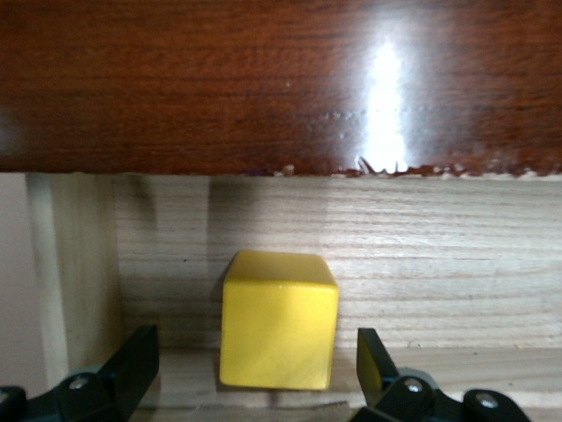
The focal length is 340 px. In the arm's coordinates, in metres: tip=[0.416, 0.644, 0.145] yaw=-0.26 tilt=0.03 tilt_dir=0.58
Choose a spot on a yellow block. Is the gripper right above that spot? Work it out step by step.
Yellow block: at (279, 301)
Where the gripper would land: (260, 336)
Gap right in the image: about 0.009 m
Gap up in the image: about 0.024 m
Image right, in the arm's axes = (cos(yaw), sin(yaw)) = (cos(-0.26), sin(-0.26)) = (0.966, -0.257)
Image up, in the arm's axes = (-sin(yaw), cos(yaw)) = (0.257, 0.966)
Move = gap right * image right + gap up * image up = 0.009 * (0.966, -0.257) + 0.024 * (0.257, 0.966) = (0.015, 0.021) m
New position = tip + move = (0.416, 0.644) + (0.015, 0.021) = (0.431, 0.665) m
Distance to move = sqrt(0.015^2 + 0.021^2) = 0.026 m
Lined up (within 0.02 m)? 0.026 >= 0.02, so no
